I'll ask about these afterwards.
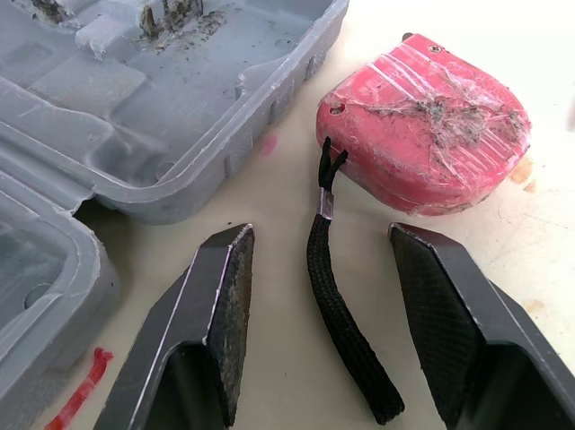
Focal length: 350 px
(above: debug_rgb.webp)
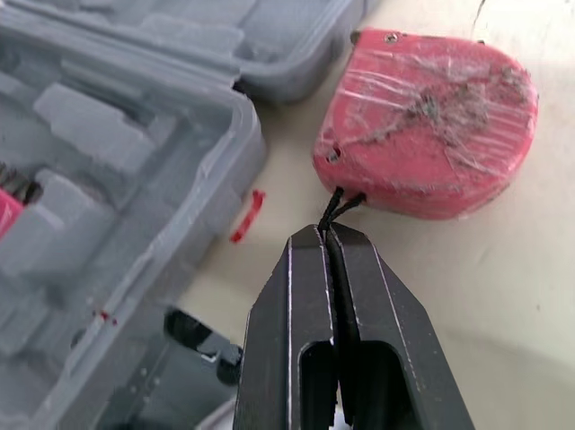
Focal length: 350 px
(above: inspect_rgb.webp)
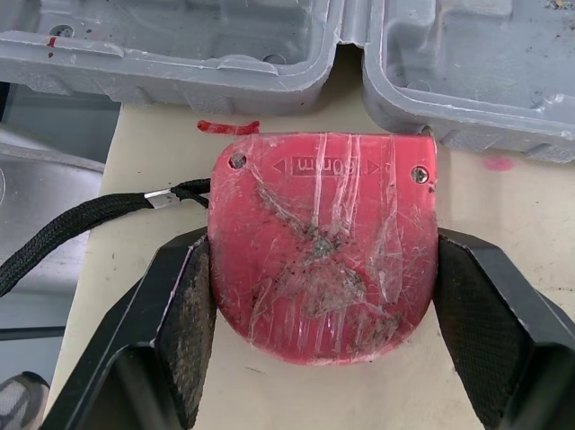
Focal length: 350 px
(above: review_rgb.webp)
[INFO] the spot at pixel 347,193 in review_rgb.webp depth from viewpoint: 3.5 inches
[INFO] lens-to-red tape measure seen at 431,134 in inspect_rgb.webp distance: 3.6 inches
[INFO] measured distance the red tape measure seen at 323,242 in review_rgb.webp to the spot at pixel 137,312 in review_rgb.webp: 1.7 inches
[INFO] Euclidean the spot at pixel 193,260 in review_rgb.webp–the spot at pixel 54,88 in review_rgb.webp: 2.9 inches
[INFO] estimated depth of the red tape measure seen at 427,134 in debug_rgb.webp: 4.0 inches
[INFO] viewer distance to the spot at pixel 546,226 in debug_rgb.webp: 4.2 inches
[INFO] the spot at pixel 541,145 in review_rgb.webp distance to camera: 4.0 inches
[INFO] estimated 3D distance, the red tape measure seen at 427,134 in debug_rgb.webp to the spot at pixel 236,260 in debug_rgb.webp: 2.7 inches
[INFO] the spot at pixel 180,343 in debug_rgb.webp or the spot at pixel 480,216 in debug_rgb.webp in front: The spot at pixel 180,343 in debug_rgb.webp
